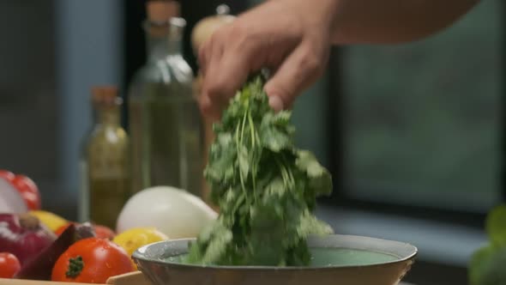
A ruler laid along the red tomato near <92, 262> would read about 0.08 m.
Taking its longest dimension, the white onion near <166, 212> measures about 0.12 m.
